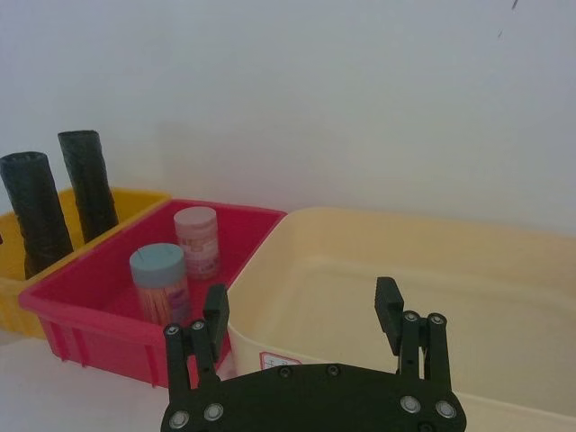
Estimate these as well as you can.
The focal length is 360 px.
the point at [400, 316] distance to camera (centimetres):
15.1
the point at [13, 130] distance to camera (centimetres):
64.3
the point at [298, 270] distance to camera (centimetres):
44.0
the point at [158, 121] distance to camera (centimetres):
53.0
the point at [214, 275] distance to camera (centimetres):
43.1
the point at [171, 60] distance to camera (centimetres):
48.4
